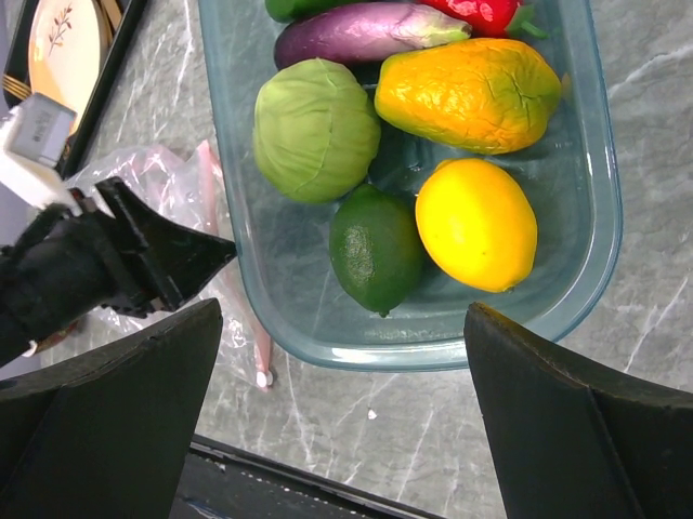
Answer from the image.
Depth check: which is nearer the camera, the surface at (145, 452) or the lemon at (476, 224)?
Answer:
the surface at (145, 452)
Depth-wise, the mango at (468, 94) or the eggplant at (363, 31): which comes first?
Answer:
the mango
Of the surface at (426, 189) and the surface at (114, 378), is the latter farther from the camera? Write 1 for yes and 0 for no.
Answer:
0
Which is the more faraway one, the surface at (152, 48) or the surface at (328, 350)?
Answer:
the surface at (152, 48)
If you measured from the camera, would the surface at (211, 72) or the surface at (206, 289) be closer?
Answer:
the surface at (211, 72)
